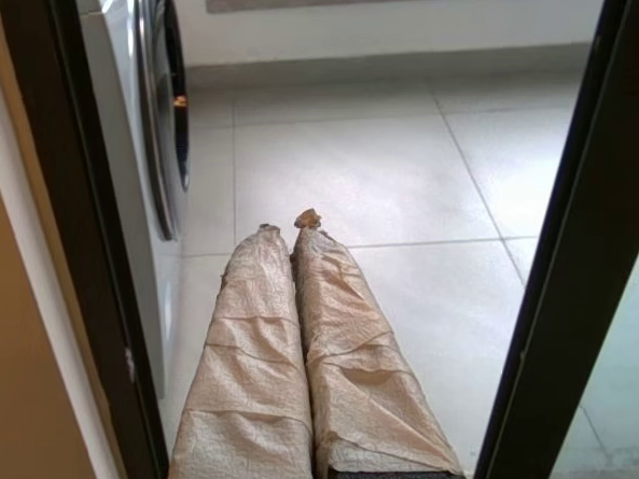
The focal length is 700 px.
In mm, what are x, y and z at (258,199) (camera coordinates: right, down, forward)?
(-166, -102, 1844)

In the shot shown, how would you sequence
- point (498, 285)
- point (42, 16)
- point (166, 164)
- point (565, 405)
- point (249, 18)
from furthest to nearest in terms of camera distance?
point (249, 18), point (498, 285), point (166, 164), point (565, 405), point (42, 16)

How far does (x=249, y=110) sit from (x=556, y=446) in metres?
1.58

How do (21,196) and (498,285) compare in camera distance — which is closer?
(21,196)

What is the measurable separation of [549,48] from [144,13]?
1.86 meters

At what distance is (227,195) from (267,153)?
0.24 meters

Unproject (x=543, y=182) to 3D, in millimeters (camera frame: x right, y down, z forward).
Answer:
(578, -145, 1941)

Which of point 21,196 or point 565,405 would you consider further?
point 565,405

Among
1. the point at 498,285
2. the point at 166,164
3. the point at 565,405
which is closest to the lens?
the point at 565,405

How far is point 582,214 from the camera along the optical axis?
0.66m

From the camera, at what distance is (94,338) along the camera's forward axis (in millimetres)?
702

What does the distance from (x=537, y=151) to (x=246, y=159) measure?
2.669 ft

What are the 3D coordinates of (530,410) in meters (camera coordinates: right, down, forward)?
(0.243, 0.201, 0.840)

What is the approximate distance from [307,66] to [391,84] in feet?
0.99

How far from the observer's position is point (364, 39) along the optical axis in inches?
96.35

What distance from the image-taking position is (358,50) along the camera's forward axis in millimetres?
2467

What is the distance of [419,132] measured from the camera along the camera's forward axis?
2.14 metres

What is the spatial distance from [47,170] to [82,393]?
0.791ft

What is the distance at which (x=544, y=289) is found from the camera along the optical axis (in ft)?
2.38

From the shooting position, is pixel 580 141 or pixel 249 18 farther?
pixel 249 18

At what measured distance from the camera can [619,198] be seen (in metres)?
0.66

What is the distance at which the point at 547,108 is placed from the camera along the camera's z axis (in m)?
2.25

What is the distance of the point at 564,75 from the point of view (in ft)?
7.92
